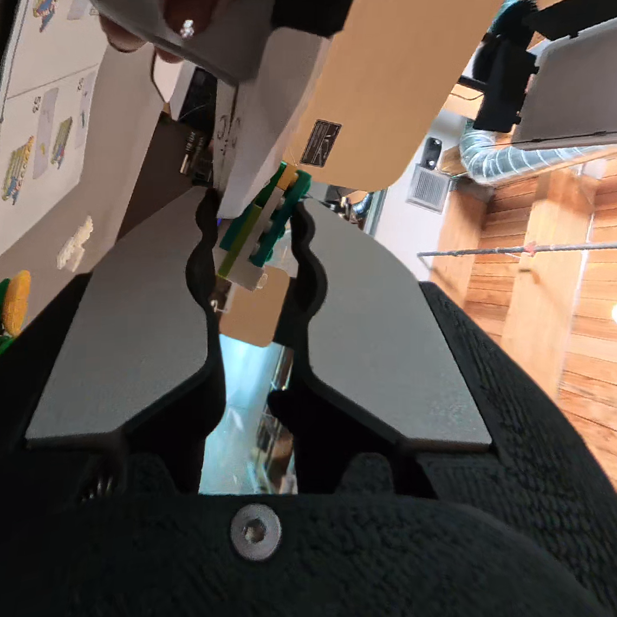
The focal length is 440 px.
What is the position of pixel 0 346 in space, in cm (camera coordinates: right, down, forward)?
(-14.4, 1.7, 19.5)

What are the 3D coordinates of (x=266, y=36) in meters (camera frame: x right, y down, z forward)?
(-0.010, -0.062, 0.089)

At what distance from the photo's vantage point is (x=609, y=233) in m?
3.230

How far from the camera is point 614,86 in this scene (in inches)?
26.87

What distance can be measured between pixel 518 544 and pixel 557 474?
0.014 metres

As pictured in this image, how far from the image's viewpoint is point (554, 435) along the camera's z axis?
0.073m

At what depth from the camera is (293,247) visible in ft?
0.415

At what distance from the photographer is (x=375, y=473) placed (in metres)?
0.065

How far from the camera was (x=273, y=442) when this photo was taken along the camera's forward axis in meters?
4.398

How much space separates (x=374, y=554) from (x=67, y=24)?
25.2 cm

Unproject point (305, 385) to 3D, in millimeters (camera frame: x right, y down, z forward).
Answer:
(-1, 12, 76)

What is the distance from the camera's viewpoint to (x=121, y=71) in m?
0.320

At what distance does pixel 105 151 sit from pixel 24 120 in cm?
17.1

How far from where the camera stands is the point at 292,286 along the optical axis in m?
1.884

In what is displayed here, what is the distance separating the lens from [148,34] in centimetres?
8.7
